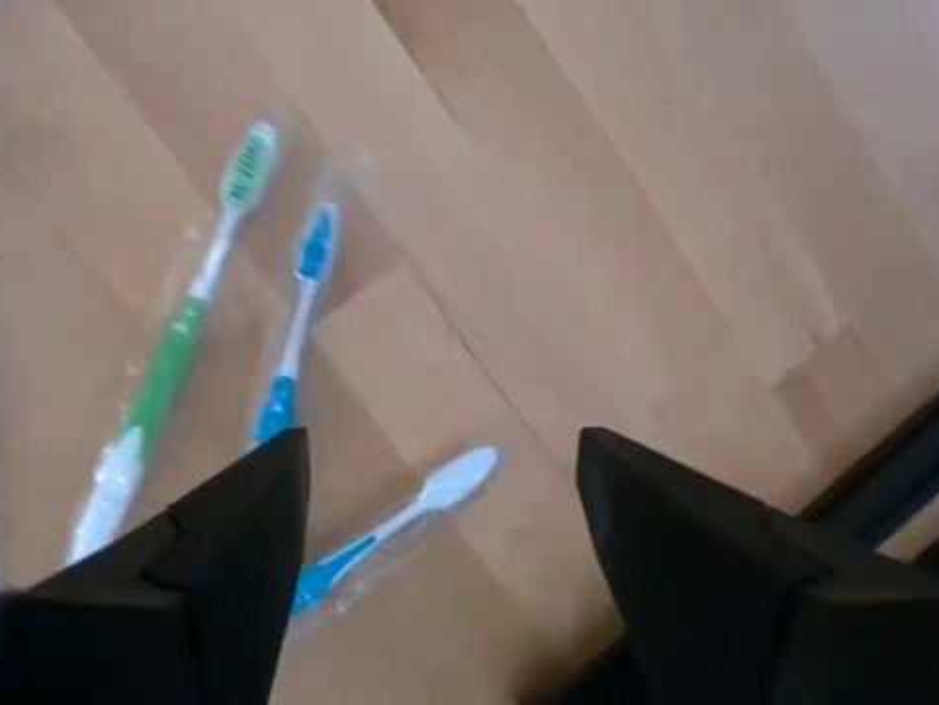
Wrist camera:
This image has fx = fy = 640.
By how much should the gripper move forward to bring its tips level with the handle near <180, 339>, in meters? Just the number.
0.121
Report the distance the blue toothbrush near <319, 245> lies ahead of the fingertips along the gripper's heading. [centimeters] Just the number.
13.8
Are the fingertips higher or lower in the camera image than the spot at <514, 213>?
Lower
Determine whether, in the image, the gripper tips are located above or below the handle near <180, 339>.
Below
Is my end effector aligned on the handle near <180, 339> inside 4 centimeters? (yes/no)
No
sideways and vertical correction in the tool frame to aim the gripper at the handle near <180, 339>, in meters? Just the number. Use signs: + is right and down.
[-0.087, 0.022]
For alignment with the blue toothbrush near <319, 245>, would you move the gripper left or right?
left
